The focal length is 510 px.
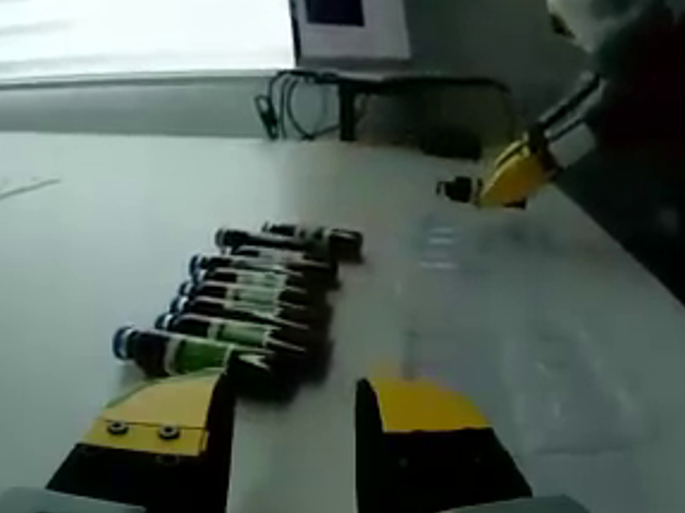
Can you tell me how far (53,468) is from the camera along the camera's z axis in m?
0.129

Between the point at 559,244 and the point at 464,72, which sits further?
the point at 464,72

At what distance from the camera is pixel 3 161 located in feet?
2.093

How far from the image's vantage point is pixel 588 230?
393 mm

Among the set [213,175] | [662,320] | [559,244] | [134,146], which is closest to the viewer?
[662,320]

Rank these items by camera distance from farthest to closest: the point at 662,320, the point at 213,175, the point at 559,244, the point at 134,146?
the point at 134,146, the point at 213,175, the point at 559,244, the point at 662,320

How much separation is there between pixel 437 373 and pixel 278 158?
583mm

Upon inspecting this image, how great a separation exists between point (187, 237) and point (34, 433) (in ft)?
0.754

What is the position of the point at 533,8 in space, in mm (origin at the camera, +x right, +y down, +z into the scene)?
(514, -611, 1127)

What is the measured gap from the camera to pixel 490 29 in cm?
116.2

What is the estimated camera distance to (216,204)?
1.495 feet

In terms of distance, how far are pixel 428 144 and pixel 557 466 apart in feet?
2.231

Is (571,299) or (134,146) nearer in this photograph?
(571,299)

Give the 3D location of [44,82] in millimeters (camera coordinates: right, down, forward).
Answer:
(-979, -547, 1380)

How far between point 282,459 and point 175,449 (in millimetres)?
74

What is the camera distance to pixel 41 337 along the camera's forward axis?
203 mm

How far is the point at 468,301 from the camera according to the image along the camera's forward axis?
269 mm

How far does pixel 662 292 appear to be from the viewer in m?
0.266

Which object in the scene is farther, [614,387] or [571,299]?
[571,299]

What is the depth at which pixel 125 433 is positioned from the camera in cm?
8.7

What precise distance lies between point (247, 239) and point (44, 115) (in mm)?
1519

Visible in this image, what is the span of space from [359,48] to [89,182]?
70.2 centimetres

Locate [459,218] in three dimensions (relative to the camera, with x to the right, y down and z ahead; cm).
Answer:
(10.2, -3.1, 43.2)
